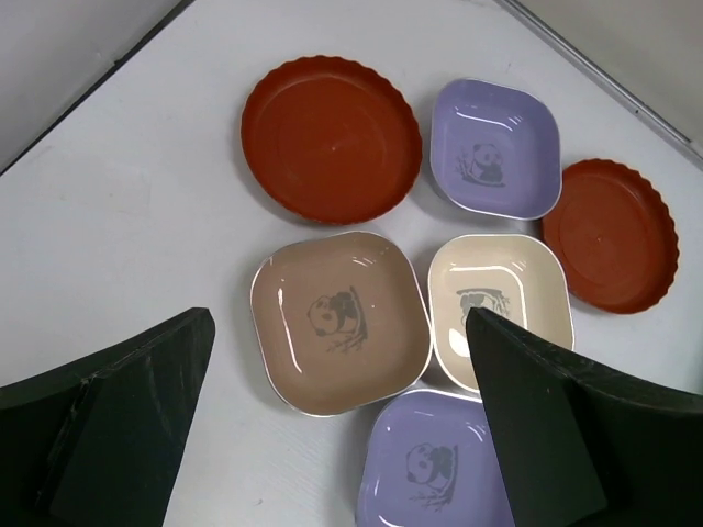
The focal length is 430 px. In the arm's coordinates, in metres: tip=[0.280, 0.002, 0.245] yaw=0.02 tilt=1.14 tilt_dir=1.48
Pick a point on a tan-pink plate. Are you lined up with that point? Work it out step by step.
Tan-pink plate: pixel (343, 324)
Spot straight below the gripper: (284, 351)
Gap right in the image ≈ 0.053 m
Gap up in the image ≈ 0.025 m
Image right, in the arm's axes = (cos(yaw), sin(yaw)) = (cos(0.02), sin(0.02)) = (1.000, 0.020)
Image up, in the arm's axes = (-sin(yaw), cos(yaw)) = (-0.020, 1.000)
Move = gap right × image right + gap up × image up = 0.053 × (1.000, 0.020) + 0.025 × (-0.020, 1.000) = (0.052, 0.026) m
Goal = tip + move = (0.280, 0.002) + (0.052, 0.026) = (0.332, 0.028) m
Length of the move = √(0.052² + 0.026²) = 0.058 m
Lined up (within 0.02 m)? 0.058 ≥ 0.02, so no
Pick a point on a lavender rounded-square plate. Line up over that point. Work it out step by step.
Lavender rounded-square plate: pixel (494, 145)
Spot straight below the gripper: (284, 351)
Gap right in the image ≈ 0.215 m
Gap up in the image ≈ 0.219 m
Image right, in the arm's axes = (cos(yaw), sin(yaw)) = (cos(0.02), sin(0.02)) = (1.000, 0.020)
Image up, in the arm's axes = (-sin(yaw), cos(yaw)) = (-0.020, 1.000)
Move = gap right × image right + gap up × image up = 0.215 × (1.000, 0.020) + 0.219 × (-0.020, 1.000) = (0.211, 0.223) m
Goal = tip + move = (0.280, 0.002) + (0.211, 0.223) = (0.491, 0.225) m
Length of the move = √(0.211² + 0.223²) = 0.307 m
Already lined up (within 0.02 m)? 0.307 ≥ 0.02, so no
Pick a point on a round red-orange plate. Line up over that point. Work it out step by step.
Round red-orange plate: pixel (333, 143)
Spot straight below the gripper: (284, 351)
Gap right in the image ≈ 0.040 m
Gap up in the image ≈ 0.199 m
Image right, in the arm's axes = (cos(yaw), sin(yaw)) = (cos(0.02), sin(0.02)) = (1.000, 0.020)
Image up, in the arm's axes = (-sin(yaw), cos(yaw)) = (-0.020, 1.000)
Move = gap right × image right + gap up × image up = 0.040 × (1.000, 0.020) + 0.199 × (-0.020, 1.000) = (0.036, 0.200) m
Goal = tip + move = (0.280, 0.002) + (0.036, 0.200) = (0.316, 0.202) m
Length of the move = √(0.036² + 0.200²) = 0.203 m
Already lined up (within 0.02 m)? 0.203 ≥ 0.02, so no
